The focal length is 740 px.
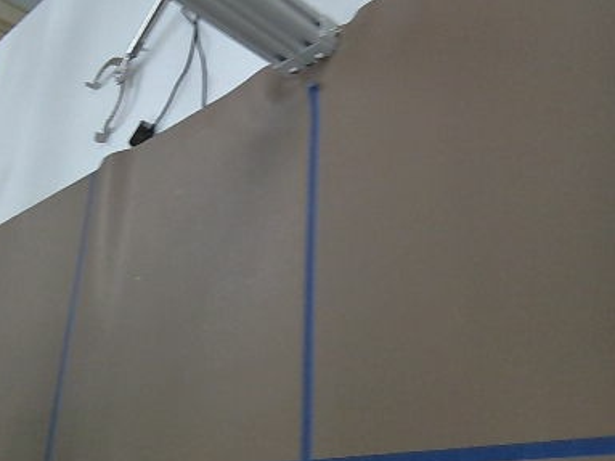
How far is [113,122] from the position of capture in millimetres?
1207

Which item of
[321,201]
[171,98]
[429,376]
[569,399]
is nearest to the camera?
[569,399]

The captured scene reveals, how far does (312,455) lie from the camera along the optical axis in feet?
1.88

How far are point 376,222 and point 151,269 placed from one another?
0.31m

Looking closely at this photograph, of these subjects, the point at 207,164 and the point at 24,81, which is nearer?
the point at 207,164

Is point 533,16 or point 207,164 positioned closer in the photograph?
point 533,16

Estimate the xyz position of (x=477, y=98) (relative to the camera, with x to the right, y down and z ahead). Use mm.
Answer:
(128, -100, 573)

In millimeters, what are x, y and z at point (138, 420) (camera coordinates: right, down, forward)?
(-170, 192, 738)

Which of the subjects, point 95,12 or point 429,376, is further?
point 95,12

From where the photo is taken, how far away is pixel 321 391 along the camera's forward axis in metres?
0.59

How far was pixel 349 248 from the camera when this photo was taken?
0.61 metres

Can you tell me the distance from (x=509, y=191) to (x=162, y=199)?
43.3cm

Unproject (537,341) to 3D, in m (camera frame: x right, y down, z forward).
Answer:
(0.144, 0.070, 0.481)

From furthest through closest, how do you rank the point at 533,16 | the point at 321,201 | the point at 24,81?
the point at 24,81 > the point at 321,201 > the point at 533,16

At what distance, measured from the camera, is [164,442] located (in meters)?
0.70

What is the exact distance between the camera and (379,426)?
1.772 ft

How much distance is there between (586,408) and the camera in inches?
17.62

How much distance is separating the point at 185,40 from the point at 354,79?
0.53 metres

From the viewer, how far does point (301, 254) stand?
0.65 metres

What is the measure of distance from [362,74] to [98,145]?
2.221 feet

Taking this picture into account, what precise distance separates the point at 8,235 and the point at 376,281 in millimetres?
734

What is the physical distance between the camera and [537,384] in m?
0.47

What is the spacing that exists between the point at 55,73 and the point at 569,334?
1.25m
